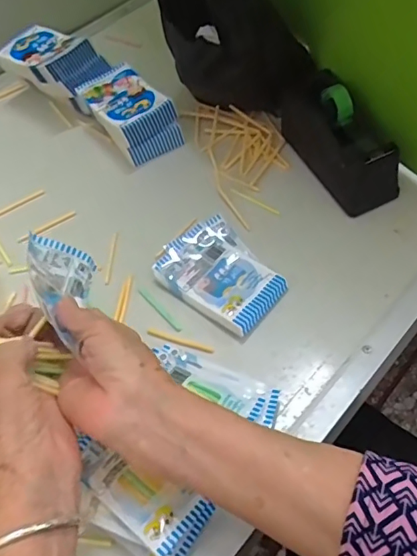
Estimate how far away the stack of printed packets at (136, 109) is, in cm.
58.7
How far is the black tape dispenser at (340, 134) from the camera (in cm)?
52.4
